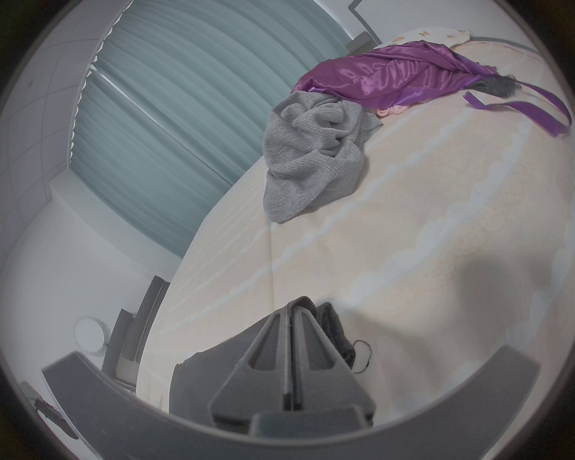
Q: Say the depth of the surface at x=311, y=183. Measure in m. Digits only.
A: 0.168
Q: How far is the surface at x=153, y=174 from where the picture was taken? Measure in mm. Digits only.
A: 1302
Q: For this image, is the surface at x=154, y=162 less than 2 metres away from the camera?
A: yep
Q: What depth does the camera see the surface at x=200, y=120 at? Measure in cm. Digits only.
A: 106.3
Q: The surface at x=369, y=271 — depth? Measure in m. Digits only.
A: 0.097
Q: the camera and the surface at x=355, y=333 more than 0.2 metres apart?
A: nope
